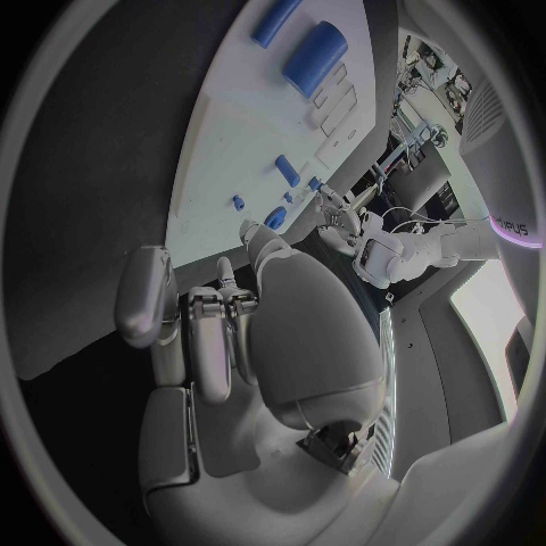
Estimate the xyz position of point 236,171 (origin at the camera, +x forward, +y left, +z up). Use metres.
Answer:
(0.154, 0.037, 0.091)

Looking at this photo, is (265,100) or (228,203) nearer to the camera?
(265,100)

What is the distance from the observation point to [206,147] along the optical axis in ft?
0.354

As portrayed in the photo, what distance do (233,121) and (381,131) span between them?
0.511 m

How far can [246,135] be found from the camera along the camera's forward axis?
12.6 cm

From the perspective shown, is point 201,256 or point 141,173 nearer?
point 141,173

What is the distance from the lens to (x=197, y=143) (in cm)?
10.0

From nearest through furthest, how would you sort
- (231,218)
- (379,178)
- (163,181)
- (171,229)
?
1. (163,181)
2. (171,229)
3. (231,218)
4. (379,178)

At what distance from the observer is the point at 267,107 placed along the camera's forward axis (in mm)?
117

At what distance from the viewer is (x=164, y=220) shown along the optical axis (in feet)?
0.514

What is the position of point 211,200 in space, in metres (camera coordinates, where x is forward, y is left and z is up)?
(0.163, 0.068, 0.067)

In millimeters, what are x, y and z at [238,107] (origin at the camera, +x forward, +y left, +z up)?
(98, 26, 112)

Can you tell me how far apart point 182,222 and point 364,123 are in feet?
1.249

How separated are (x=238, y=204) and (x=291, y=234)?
44.5 cm

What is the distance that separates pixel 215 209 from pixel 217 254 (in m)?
0.145

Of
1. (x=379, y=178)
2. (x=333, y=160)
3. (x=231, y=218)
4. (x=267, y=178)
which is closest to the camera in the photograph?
(x=267, y=178)

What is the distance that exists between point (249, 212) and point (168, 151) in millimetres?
172

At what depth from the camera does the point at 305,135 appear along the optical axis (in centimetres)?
18.8

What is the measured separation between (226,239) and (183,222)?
115 millimetres

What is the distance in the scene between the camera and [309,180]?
30.4 centimetres

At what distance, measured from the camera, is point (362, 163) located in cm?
45.1

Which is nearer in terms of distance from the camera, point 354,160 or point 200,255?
point 200,255

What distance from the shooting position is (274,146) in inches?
6.35
